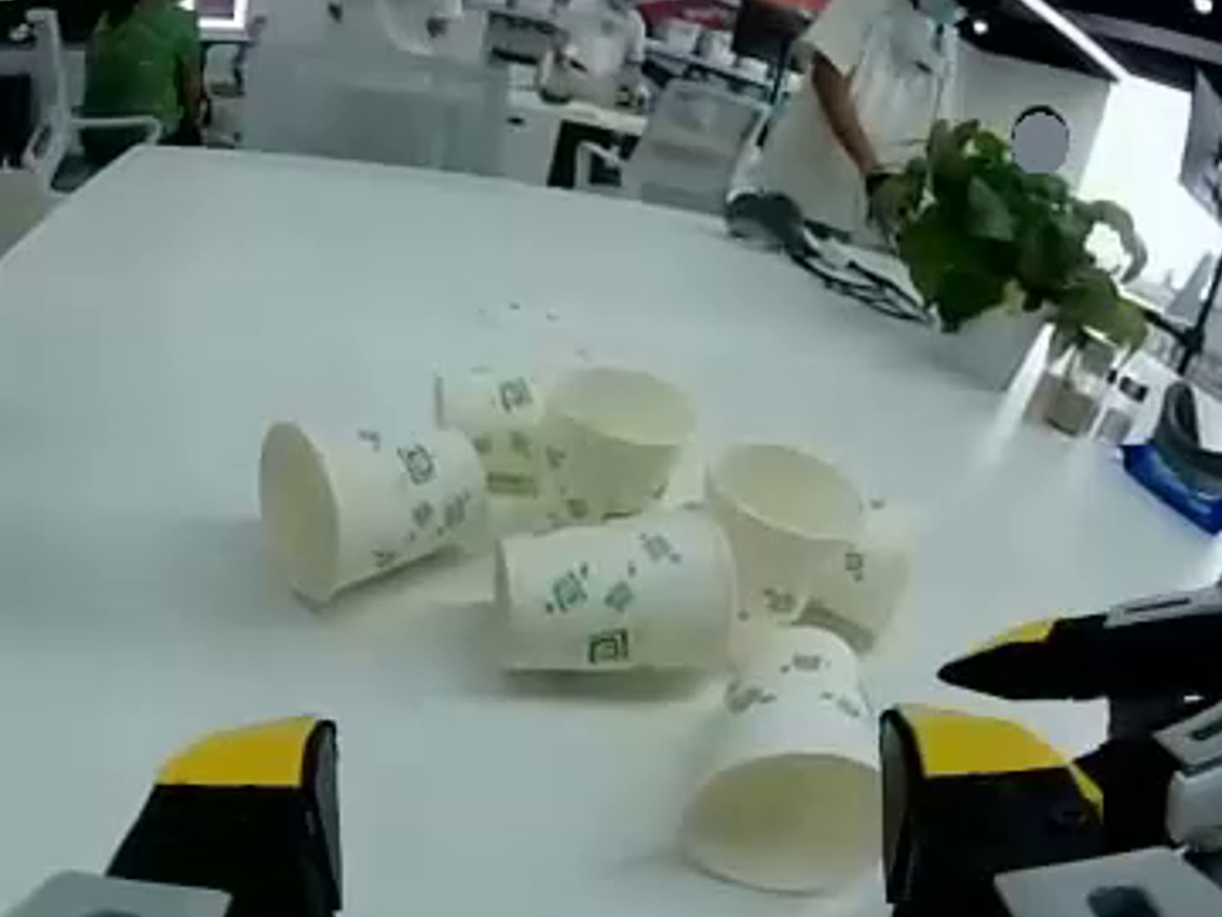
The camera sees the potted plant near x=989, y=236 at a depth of 0.757 m.
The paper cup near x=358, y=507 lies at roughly 0.265 m from the camera.
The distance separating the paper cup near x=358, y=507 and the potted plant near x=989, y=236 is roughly 0.776 m.
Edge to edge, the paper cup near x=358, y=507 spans 0.059 m.
